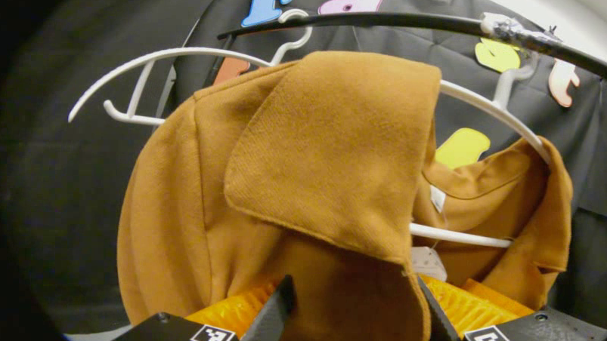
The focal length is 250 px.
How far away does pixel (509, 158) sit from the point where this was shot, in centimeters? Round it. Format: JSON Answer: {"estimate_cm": 12}
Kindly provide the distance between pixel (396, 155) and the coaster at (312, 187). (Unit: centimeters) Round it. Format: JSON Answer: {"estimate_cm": null}
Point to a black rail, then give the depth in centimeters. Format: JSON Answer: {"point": [402, 23], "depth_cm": 15}
